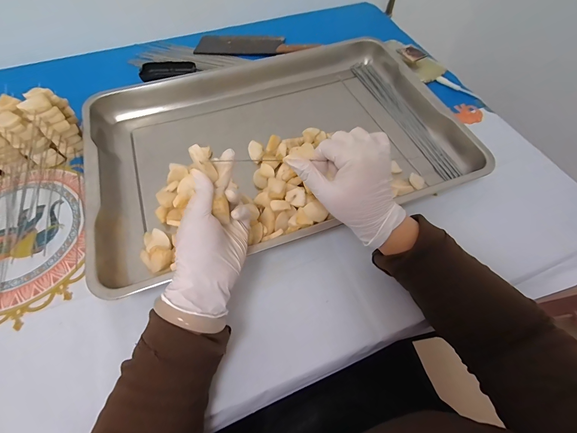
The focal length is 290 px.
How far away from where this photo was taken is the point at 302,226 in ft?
1.315

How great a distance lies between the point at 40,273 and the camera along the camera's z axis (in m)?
0.400

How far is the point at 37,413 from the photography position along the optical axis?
1.072ft

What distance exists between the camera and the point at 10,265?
0.402 meters

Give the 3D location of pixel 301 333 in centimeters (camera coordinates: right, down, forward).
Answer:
(1.6, 14.6, 36.9)

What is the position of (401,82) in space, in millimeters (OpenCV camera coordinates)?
(219, -259, 569)

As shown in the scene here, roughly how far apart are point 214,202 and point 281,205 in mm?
117

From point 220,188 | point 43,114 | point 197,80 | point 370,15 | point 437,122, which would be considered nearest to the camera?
point 220,188

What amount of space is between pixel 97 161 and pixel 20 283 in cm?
19.3

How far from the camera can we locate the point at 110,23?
0.743 metres

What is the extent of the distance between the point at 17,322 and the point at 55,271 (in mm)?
69

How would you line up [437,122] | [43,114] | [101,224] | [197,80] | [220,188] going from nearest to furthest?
[220,188]
[101,224]
[43,114]
[437,122]
[197,80]

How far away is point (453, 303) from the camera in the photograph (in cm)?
33.3

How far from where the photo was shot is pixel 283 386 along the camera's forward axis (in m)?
0.341

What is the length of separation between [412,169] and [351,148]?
0.237 m

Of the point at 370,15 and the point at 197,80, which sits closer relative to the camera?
the point at 197,80

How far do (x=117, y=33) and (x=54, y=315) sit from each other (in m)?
0.735

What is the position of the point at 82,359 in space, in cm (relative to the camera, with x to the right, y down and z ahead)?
(-24.9, 17.3, 35.5)

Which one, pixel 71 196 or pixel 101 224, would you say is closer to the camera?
pixel 101 224

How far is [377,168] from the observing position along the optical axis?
313mm

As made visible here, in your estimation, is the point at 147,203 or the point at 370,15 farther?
the point at 370,15

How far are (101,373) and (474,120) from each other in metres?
0.726

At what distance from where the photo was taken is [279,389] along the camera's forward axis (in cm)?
33.9
